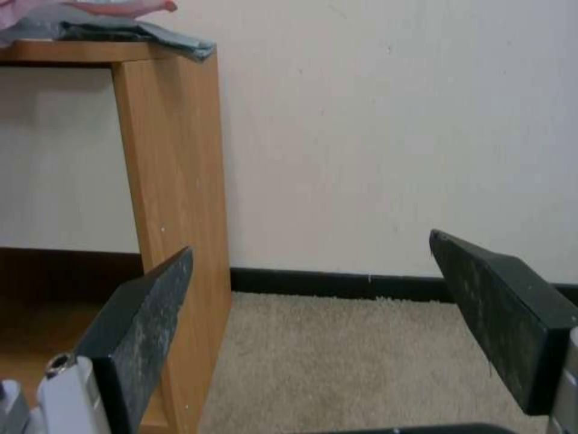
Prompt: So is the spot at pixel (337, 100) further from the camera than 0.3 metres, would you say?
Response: Yep.

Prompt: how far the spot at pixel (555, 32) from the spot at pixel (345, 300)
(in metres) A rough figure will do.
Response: Just about 0.59 metres.

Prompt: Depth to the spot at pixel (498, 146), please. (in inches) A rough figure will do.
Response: It's about 25 inches away.

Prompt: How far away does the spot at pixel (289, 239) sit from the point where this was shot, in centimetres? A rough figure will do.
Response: Roughly 72 centimetres.

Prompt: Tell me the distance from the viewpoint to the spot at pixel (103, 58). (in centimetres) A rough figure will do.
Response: 26 centimetres, roughly.

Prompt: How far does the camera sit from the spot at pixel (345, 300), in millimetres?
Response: The camera is 760 millimetres from the spot at pixel (345, 300).

